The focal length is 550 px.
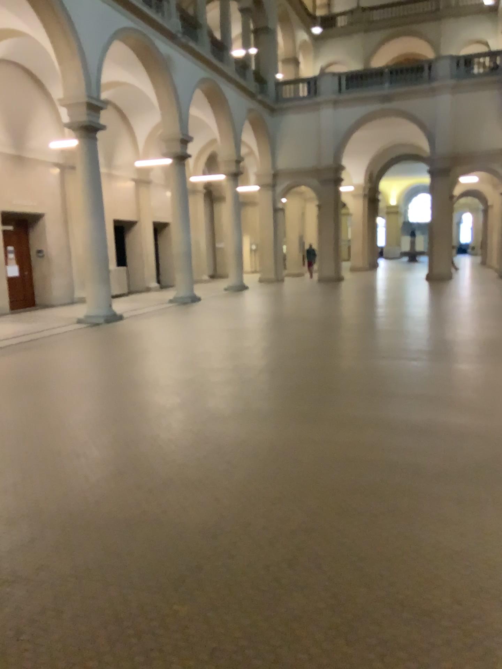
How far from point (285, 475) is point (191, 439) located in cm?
100

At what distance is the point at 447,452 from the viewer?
3.99 m

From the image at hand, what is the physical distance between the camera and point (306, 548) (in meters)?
2.80

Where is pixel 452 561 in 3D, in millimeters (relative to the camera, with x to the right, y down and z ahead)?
(973, 1129, 2652)

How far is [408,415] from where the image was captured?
482 cm

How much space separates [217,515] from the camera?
318 centimetres

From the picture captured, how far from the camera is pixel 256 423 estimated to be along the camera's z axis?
473 cm

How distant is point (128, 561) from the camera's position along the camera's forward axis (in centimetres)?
274

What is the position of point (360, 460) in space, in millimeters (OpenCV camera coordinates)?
(789, 946, 3928)

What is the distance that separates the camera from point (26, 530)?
3084 millimetres

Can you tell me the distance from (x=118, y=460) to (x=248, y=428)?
1.12 meters

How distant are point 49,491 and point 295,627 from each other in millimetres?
1986

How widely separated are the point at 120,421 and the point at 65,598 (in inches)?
96.3

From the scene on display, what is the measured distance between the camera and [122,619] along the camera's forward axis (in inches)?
91.5

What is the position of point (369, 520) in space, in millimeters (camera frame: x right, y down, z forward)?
(661, 1075, 3074)

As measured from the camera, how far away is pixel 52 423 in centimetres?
482

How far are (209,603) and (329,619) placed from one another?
523 mm
